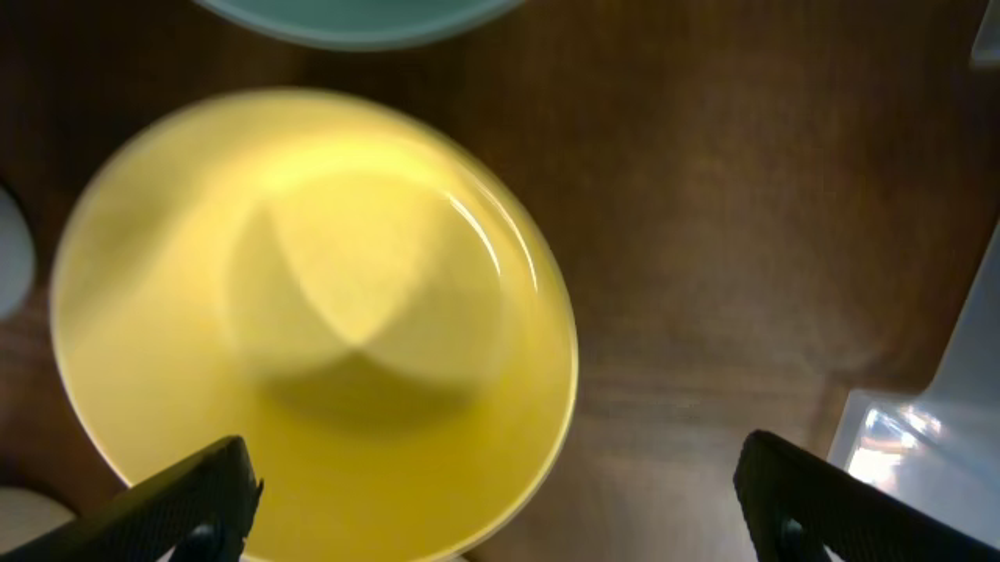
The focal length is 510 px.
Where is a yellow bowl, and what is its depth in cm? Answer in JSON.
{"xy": [310, 302], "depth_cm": 16.0}
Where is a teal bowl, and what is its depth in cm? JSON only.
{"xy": [324, 24], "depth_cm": 10.3}
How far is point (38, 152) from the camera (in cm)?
15.1
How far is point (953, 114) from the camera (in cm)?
14.6
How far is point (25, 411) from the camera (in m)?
0.173
